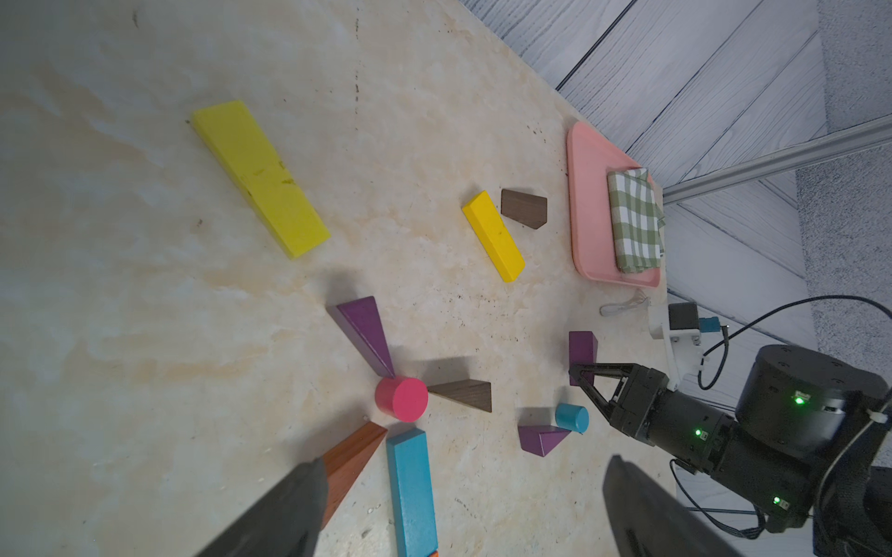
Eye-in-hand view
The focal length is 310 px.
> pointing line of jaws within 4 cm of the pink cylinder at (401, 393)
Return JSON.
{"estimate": false}
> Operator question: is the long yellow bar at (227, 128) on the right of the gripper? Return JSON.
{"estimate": false}
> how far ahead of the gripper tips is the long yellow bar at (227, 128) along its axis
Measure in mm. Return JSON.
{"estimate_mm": 143}
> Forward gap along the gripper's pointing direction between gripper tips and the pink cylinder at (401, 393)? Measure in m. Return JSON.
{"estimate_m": 0.108}
